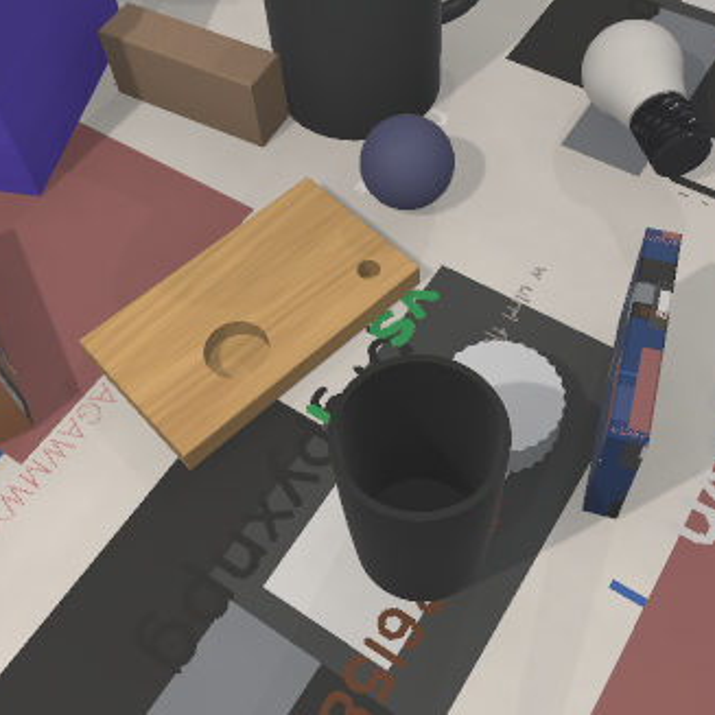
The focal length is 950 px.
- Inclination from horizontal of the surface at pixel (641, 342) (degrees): 0
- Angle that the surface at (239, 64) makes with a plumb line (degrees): 90
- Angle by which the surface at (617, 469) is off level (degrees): 90
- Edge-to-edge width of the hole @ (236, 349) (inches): 1
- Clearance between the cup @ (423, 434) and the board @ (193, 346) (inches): 2
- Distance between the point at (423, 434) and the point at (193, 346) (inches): 4
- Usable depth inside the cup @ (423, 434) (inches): 3
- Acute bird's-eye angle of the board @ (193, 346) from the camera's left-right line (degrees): 43
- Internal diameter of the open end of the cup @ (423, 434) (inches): 2
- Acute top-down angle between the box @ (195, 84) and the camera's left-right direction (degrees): 29
